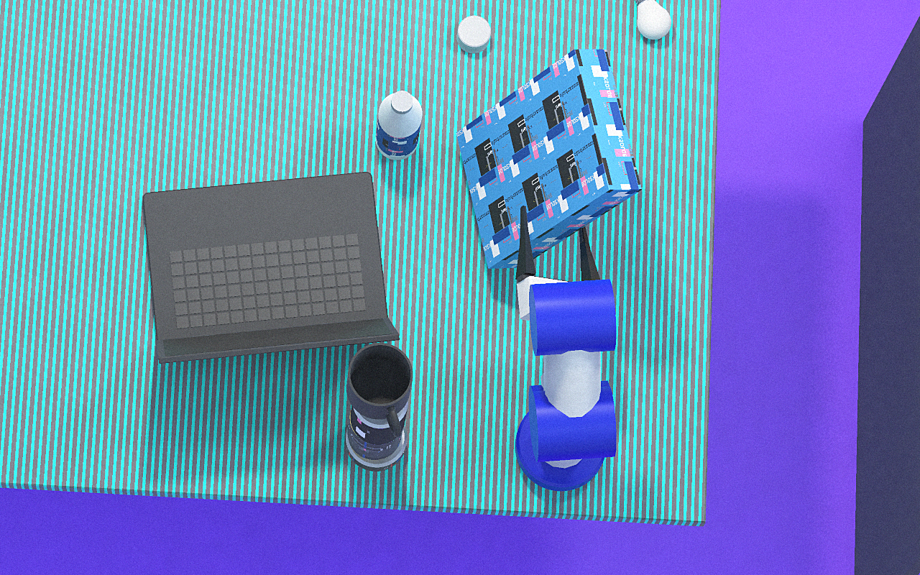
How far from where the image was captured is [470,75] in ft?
17.946

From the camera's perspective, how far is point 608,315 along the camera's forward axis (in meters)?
5.015

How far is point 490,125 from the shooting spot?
5326 mm

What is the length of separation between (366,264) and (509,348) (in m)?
0.232

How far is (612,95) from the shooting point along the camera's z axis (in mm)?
5171

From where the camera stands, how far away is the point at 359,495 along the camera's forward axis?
530.8cm

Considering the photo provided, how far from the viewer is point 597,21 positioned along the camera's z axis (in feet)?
18.048

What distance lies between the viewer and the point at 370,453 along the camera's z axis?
5.240 meters

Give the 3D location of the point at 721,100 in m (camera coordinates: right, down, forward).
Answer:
(0.424, -0.302, 6.244)

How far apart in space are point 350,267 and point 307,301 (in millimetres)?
78

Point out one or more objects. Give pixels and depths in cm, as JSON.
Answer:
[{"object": "box", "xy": [549, 157], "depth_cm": 521.7}, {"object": "mug", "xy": [380, 383], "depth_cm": 508.4}]

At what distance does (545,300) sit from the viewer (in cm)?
501.7

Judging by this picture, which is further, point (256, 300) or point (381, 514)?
point (381, 514)

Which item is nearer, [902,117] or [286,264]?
[286,264]

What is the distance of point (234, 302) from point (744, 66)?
1.253m

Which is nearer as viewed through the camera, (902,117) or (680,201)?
(680,201)

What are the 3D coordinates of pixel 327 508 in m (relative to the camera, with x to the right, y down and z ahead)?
(-0.208, 0.347, 6.039)

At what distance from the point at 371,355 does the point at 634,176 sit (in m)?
0.428
